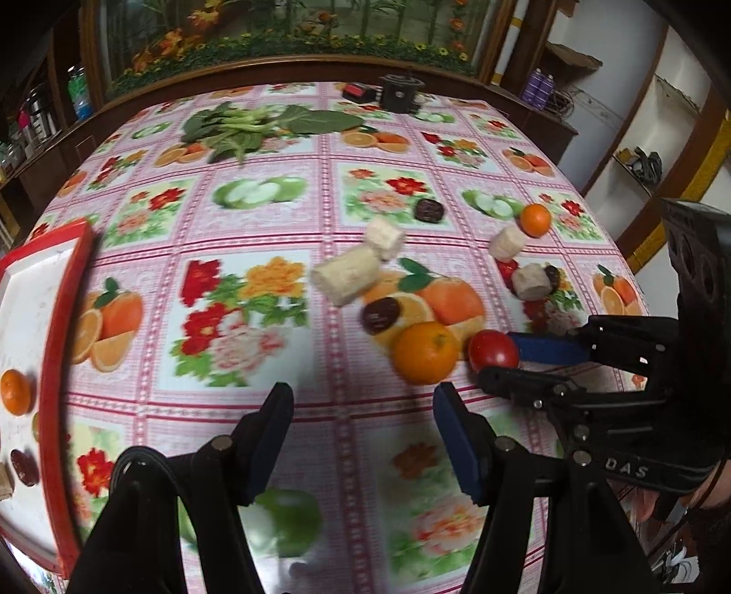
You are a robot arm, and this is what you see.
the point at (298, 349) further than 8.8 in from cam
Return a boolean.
False

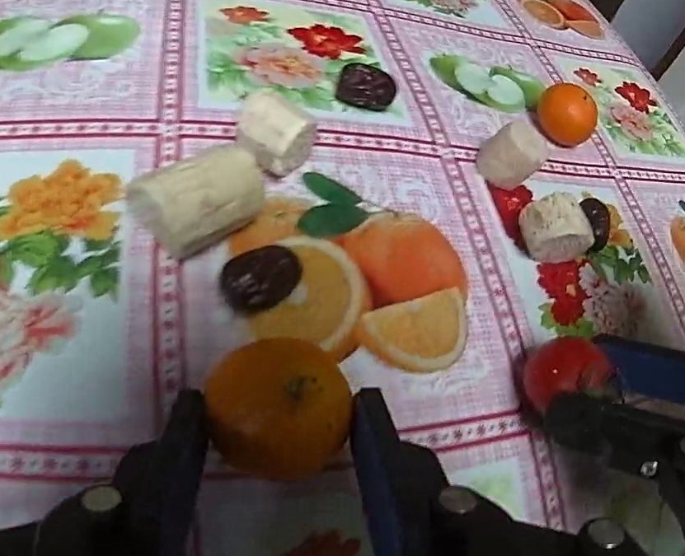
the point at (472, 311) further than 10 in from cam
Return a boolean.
False

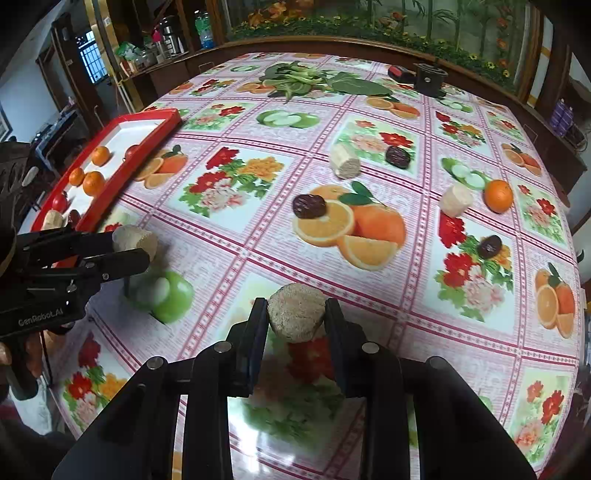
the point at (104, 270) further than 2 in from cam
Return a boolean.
True

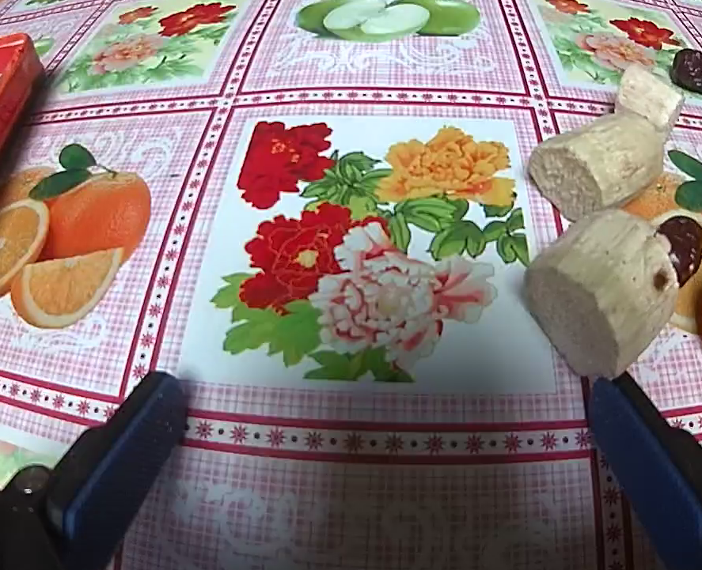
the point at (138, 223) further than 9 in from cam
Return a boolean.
False

